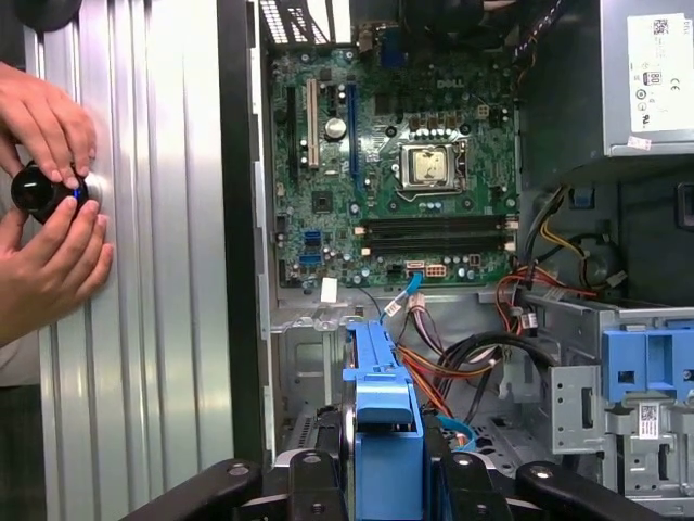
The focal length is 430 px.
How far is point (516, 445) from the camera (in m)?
0.397
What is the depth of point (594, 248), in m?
0.441
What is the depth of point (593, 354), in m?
0.300
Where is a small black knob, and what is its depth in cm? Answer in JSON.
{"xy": [37, 195], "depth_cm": 41.8}
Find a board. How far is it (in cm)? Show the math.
Location: (445, 103)
Opposite edges: (274, 169), (514, 165)
Span in the image = sqrt((514 - 274)^2 + (169 - 165)^2) = 240 px
Actual span: about 24.5 cm
Distance from the camera = focal length * actual span / span in the image = 430 * 24.5 / 240 = 43.9 cm
